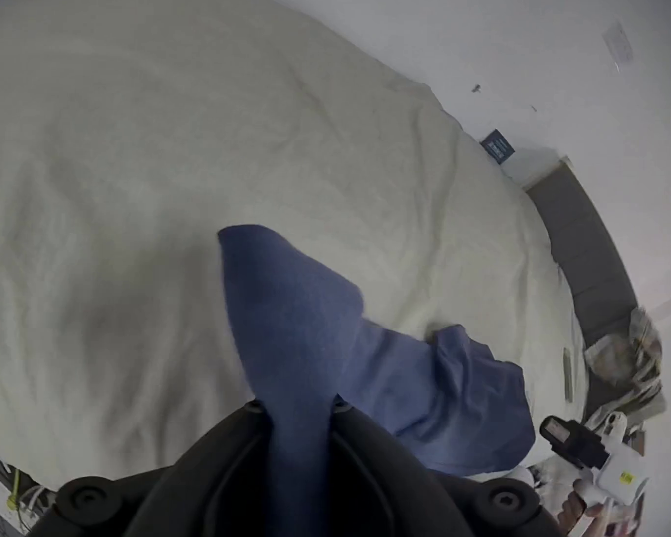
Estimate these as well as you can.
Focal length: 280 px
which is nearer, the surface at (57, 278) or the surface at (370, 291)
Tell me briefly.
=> Looks like the surface at (57, 278).
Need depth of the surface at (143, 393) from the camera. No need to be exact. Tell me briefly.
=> The camera is 6 inches from the surface at (143, 393).
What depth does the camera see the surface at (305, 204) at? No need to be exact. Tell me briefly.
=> About 11 inches from the camera.
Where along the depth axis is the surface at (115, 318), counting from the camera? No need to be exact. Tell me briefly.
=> It's roughly 6 inches from the lens.
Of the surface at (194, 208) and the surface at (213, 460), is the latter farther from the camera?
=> No.
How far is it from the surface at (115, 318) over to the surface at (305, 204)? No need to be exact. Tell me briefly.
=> My estimate is 8 inches.
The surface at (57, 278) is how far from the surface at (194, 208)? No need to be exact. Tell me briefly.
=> Just about 5 inches.
